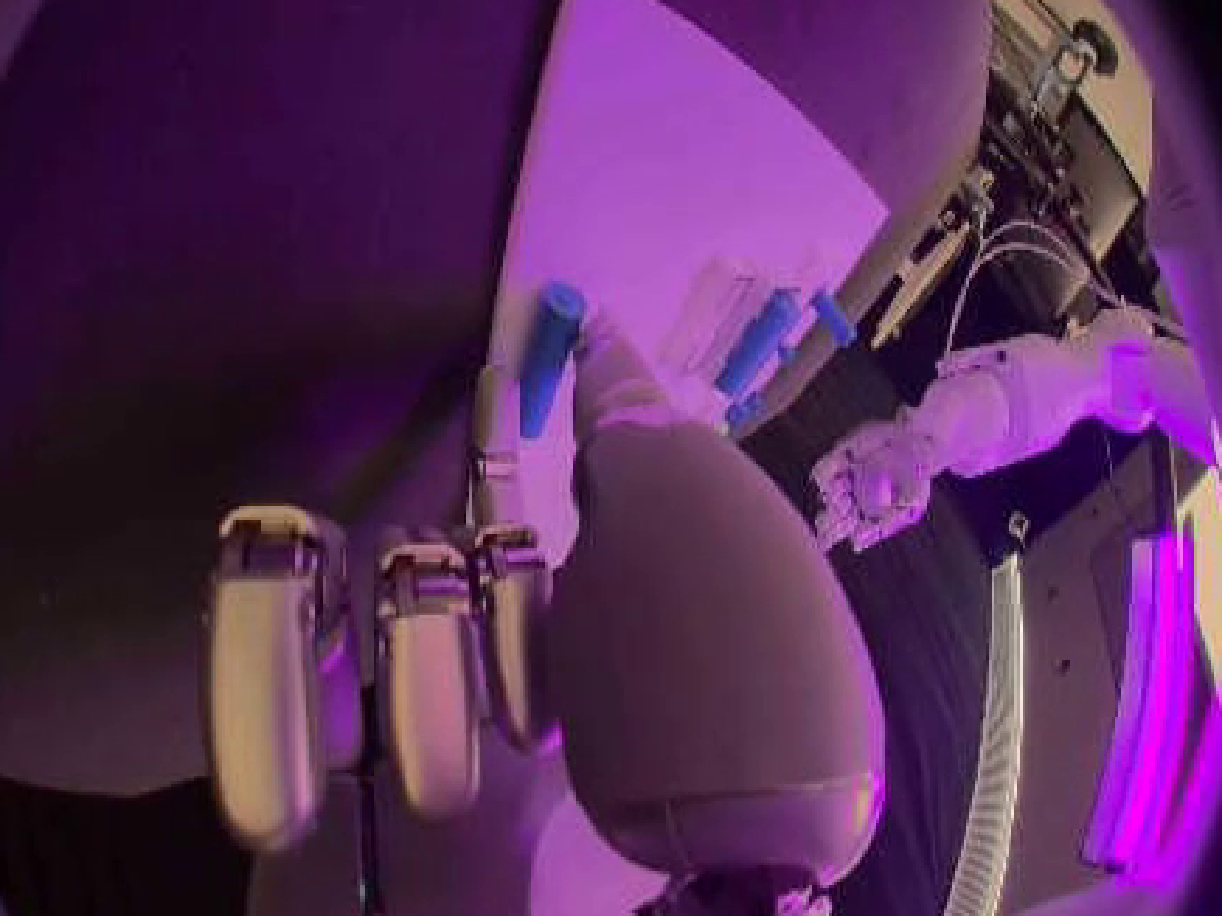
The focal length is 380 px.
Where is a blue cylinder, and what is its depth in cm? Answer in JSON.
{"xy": [560, 310], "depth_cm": 11.2}
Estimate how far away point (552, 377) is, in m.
0.129
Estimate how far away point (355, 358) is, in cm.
9.8
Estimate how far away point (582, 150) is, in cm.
9.0
